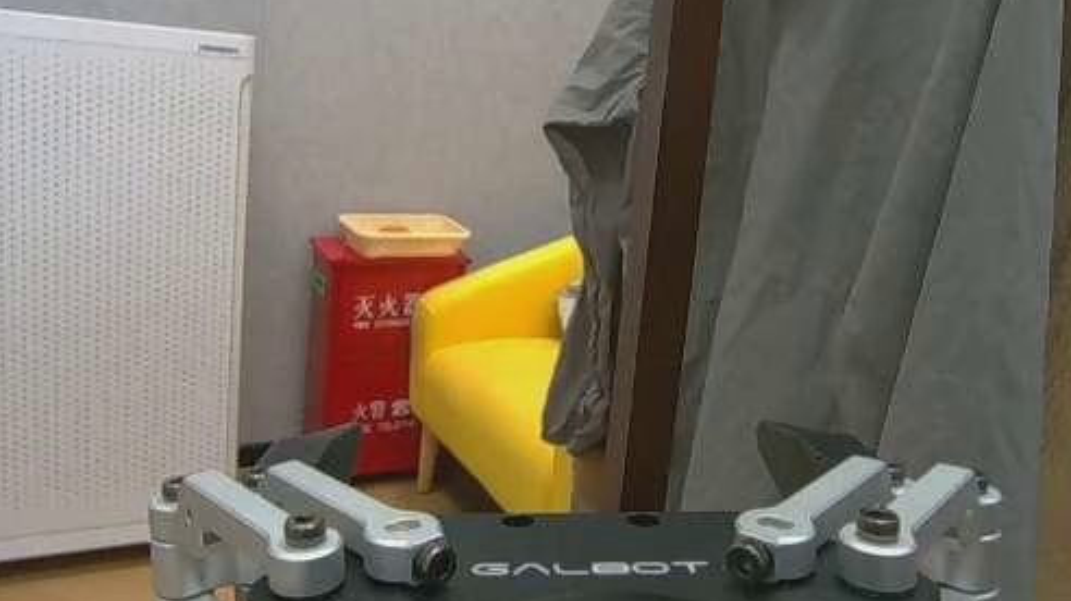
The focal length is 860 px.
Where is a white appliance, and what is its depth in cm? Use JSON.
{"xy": [68, 275], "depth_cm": 157.8}
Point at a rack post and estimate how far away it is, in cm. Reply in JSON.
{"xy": [678, 101], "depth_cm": 70.9}
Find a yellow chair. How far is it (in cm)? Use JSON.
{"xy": [495, 395], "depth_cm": 177.4}
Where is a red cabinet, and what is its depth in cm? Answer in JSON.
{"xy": [373, 349], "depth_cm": 208.0}
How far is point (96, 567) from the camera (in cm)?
176.7
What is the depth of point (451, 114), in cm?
223.9
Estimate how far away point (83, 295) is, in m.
1.60
